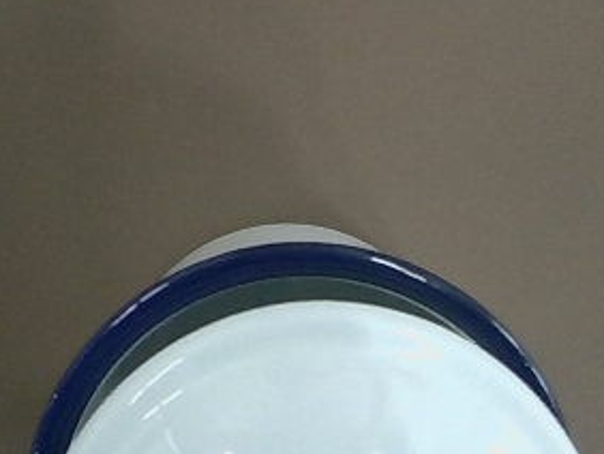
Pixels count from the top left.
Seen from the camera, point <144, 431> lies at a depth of 16.4 cm.
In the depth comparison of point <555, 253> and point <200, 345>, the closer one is point <200, 345>.
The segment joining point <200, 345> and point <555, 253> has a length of 16.7 cm.
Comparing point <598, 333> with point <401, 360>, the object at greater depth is point <598, 333>.
